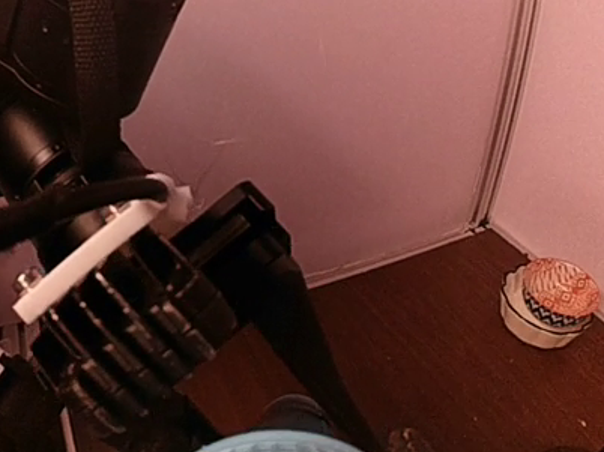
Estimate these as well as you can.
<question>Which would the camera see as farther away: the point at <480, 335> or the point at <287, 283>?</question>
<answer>the point at <480, 335></answer>
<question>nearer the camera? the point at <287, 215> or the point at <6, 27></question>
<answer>the point at <6, 27></answer>
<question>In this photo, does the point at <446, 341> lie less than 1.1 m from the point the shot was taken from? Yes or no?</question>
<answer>yes</answer>
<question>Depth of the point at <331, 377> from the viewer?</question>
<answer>0.164 m</answer>
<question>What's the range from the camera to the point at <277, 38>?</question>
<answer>0.542 m</answer>
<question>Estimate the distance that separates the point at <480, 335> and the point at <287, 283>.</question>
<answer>0.555 m</answer>
